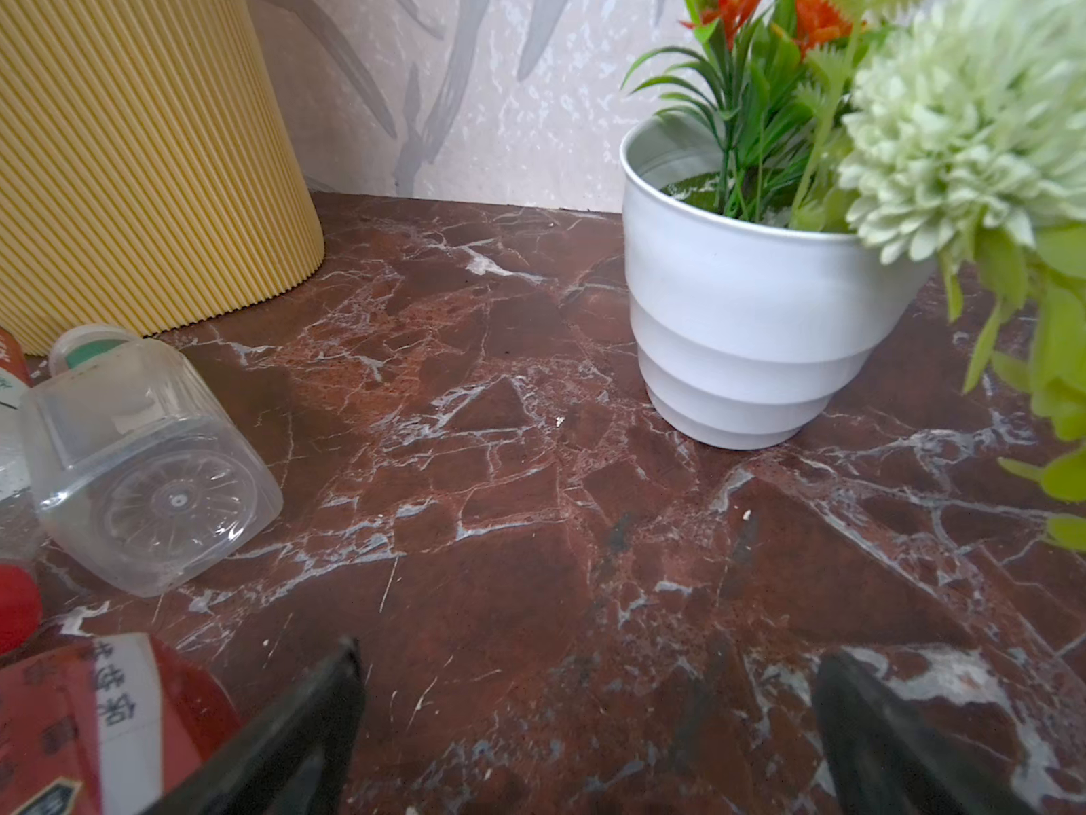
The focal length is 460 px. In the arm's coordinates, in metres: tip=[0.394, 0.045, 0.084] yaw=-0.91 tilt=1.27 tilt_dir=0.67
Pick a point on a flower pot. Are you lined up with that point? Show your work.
Flower pot: pixel (763, 310)
Going straight down, the gripper lands at: (579, 760)
Offset right in the picture: about 0.063 m
Offset up in the picture: about 0.101 m
Picture right, in the arm's axes = (cos(yaw), sin(yaw)) = (cos(-0.91), sin(-0.91)) = (0.614, -0.790)
Picture up, in the arm's axes = (-sin(yaw), cos(yaw)) = (0.790, 0.614)
Move = offset right * picture right + offset up * picture up = 0.063 * (0.614, -0.790) + 0.101 * (0.790, 0.614) = (0.118, 0.012) m
New position = tip + move = (0.394, 0.045) + (0.118, 0.012) = (0.512, 0.057) m
Distance to move = sqrt(0.118^2 + 0.012^2) = 0.119 m
Lined up (within 0.02 m)? 0.119 >= 0.02, so no
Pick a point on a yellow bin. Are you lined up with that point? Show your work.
Yellow bin: pixel (130, 210)
Going straight down, the gripper lands at: (579, 760)
Offset right in the picture: about -0.252 m
Offset up in the picture: about 0.227 m
Picture right, in the arm's axes = (cos(yaw), sin(yaw)) = (cos(-0.91), sin(-0.91)) = (0.614, -0.790)
Picture up, in the arm's axes = (-sin(yaw), cos(yaw)) = (0.790, 0.614)
Move = offset right * picture right + offset up * picture up = -0.252 * (0.614, -0.790) + 0.227 * (0.790, 0.614) = (0.025, 0.338) m
New position = tip + move = (0.394, 0.045) + (0.025, 0.338) = (0.419, 0.383) m
Distance to move = sqrt(0.025^2 + 0.338^2) = 0.339 m
Lined up (within 0.02 m)? 0.339 >= 0.02, so no
